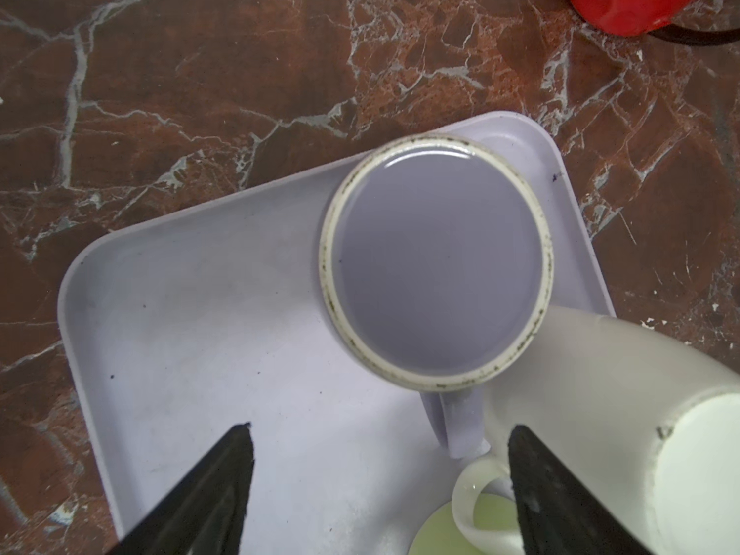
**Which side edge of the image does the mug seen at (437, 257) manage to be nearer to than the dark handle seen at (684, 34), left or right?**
Left.

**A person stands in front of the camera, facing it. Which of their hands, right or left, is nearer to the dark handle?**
Left.

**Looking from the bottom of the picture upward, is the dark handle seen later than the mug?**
Yes.

